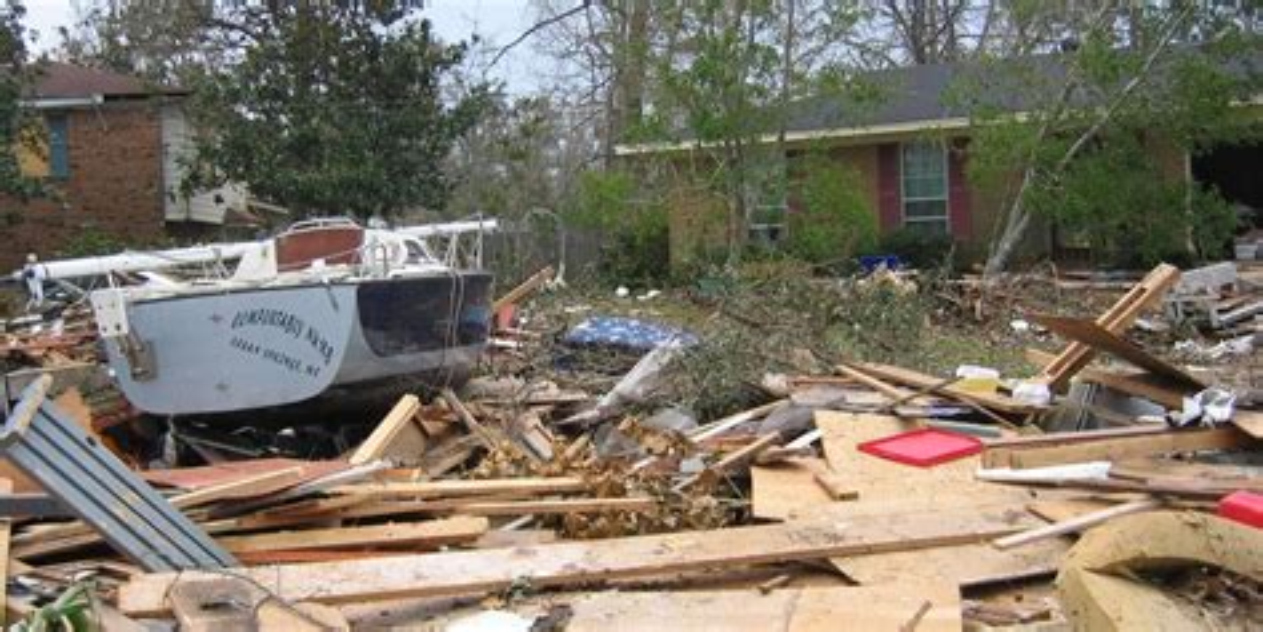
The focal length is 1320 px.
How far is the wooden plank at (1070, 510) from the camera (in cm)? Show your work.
Edge pixels: (1026, 504), (1114, 504)
Physical span ≈ 38.7 cm
Apparent span = 1114 - 1026 = 88 px
Depth = focal length · physical span / apparent span = 1320 · 38.7 / 88 = 580.5 cm
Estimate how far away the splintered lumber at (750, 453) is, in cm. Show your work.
Edge pixels: (713, 469), (781, 433)
Physical span ≈ 41.1 cm
Apparent span = √((781 - 713)² + (469 - 433)²) = 77 px
Depth = focal length · physical span / apparent span = 1320 · 41.1 / 77 = 704.6 cm
